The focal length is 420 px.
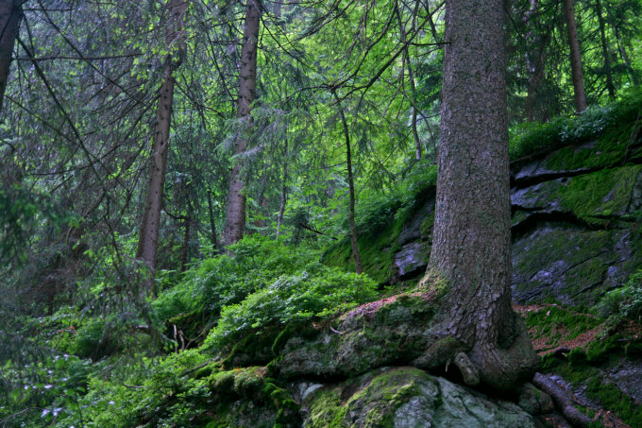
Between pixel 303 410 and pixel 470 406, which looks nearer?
pixel 470 406

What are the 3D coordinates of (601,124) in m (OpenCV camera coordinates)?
(4.18, -1.34, 6.22)

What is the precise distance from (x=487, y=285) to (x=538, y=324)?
167 centimetres

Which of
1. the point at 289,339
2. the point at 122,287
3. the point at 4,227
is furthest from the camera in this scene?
the point at 289,339

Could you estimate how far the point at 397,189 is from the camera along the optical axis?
8.51 meters

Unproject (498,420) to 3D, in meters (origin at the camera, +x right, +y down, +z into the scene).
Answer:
(1.46, 1.71, 3.46)

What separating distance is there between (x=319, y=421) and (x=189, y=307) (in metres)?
5.85

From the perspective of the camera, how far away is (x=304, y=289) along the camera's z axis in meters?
5.45

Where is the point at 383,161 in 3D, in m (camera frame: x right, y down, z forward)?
(1.42, -1.19, 9.45)

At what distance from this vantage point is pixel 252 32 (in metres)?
10.4

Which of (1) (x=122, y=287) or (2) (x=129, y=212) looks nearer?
(1) (x=122, y=287)

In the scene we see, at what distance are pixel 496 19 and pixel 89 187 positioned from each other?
7399 millimetres

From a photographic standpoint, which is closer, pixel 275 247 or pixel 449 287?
pixel 449 287

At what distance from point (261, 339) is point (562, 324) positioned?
3.63 metres

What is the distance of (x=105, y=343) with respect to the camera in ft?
26.6

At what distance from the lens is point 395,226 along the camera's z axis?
28.2 ft

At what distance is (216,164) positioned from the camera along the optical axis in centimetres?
1130

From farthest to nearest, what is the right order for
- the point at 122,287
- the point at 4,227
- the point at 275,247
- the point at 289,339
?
the point at 275,247 → the point at 289,339 → the point at 122,287 → the point at 4,227

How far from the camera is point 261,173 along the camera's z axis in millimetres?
8883

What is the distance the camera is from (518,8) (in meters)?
7.69

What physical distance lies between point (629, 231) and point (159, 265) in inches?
490

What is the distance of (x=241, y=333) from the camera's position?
227 inches

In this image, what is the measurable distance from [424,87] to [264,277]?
5.86m
